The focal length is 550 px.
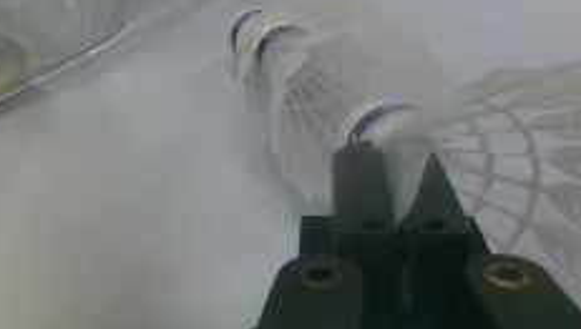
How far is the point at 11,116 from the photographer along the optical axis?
0.27 metres

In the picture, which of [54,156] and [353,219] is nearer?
[353,219]

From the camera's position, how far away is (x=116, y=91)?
0.26 meters

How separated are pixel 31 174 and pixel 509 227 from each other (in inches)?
7.61

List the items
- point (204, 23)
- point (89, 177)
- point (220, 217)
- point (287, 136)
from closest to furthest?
1. point (287, 136)
2. point (220, 217)
3. point (89, 177)
4. point (204, 23)

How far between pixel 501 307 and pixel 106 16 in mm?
292

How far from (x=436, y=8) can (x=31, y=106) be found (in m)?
0.20

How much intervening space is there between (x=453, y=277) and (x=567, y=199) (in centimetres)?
7.5

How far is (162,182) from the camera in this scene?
0.22 m

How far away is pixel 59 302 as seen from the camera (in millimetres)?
193

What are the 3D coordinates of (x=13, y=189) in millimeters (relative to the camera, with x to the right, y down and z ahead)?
(-114, 10, 234)

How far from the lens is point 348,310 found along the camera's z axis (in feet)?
0.21

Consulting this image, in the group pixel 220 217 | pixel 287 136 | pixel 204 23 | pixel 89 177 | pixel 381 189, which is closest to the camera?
pixel 381 189

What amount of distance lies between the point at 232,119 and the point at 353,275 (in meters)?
0.17

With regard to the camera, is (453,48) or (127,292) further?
(453,48)

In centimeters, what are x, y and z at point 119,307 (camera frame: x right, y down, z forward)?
(-5.6, 4.7, 18.7)

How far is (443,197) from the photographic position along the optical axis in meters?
0.09

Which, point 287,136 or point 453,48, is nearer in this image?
point 287,136

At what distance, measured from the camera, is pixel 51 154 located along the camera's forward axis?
24.4 centimetres

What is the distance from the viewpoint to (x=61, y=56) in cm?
28.3

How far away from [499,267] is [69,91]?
245mm

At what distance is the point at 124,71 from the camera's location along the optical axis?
0.897ft

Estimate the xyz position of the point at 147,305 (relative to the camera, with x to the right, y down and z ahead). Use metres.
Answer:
(-0.047, 0.046, 0.185)
